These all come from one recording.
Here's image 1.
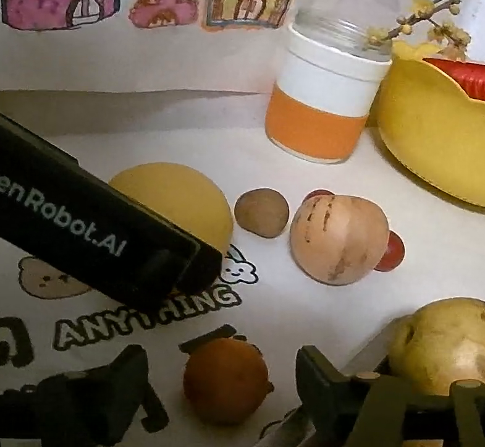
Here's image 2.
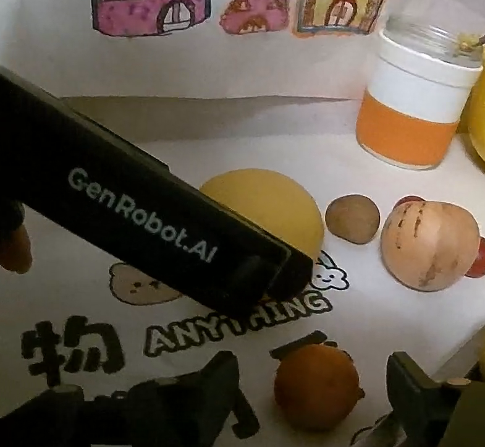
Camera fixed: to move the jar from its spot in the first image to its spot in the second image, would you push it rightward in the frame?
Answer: yes
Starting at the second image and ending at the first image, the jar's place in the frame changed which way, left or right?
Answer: left
